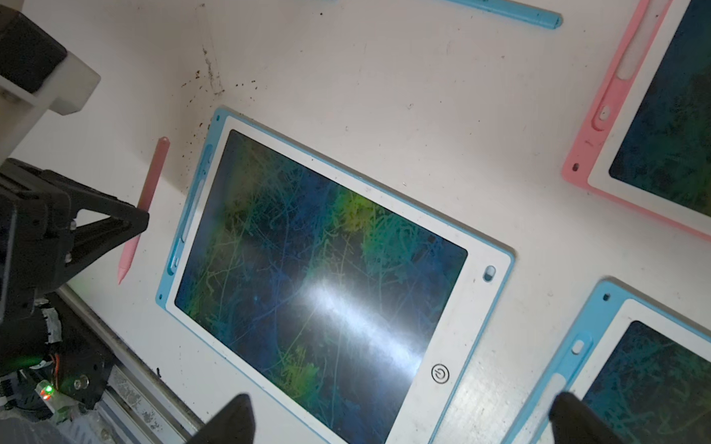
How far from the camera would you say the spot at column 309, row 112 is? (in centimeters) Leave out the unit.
28.6
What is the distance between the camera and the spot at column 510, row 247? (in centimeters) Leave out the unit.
21.7
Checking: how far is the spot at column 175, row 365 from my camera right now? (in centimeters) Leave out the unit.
35.5
